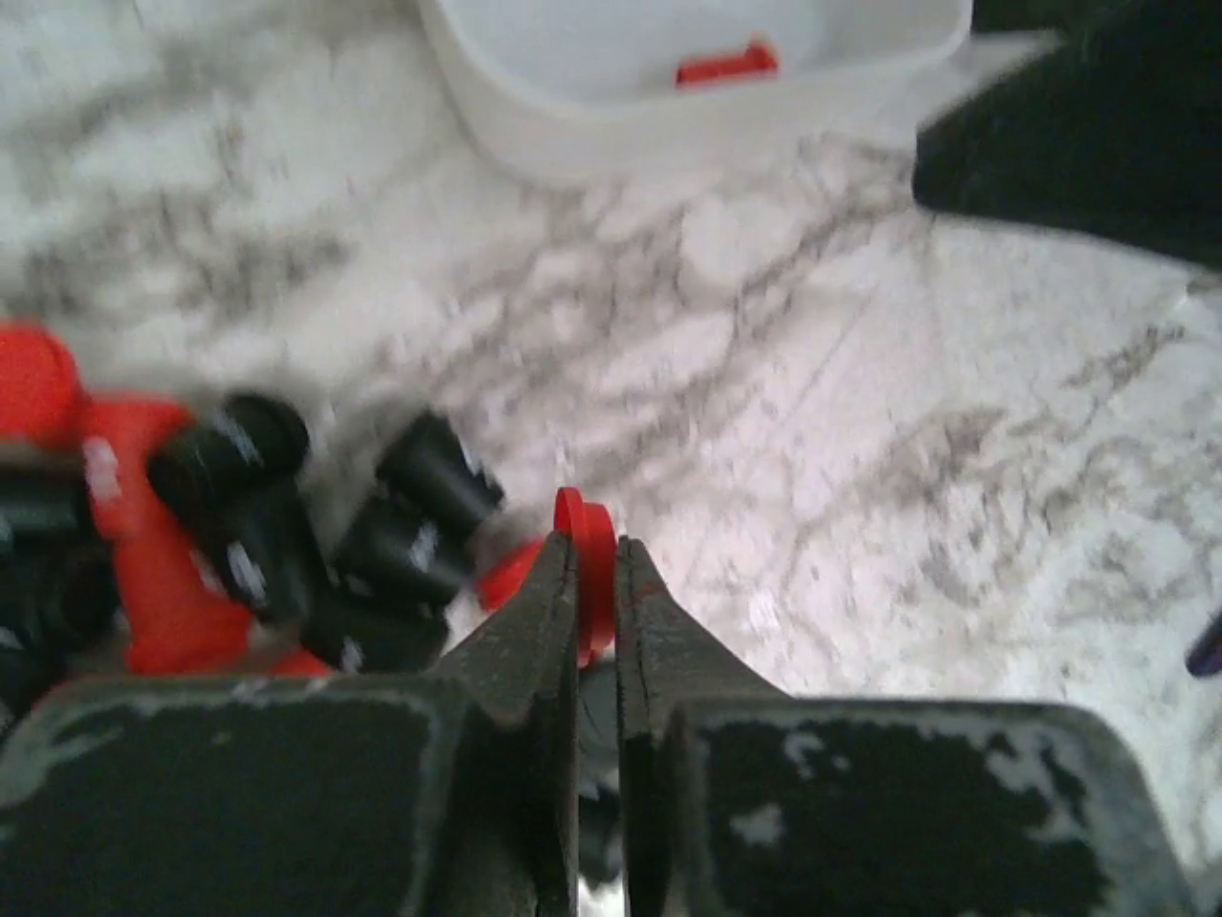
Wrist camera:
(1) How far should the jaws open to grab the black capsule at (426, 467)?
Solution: 25 mm.
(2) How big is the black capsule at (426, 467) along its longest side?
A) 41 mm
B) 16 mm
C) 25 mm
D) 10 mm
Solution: A) 41 mm
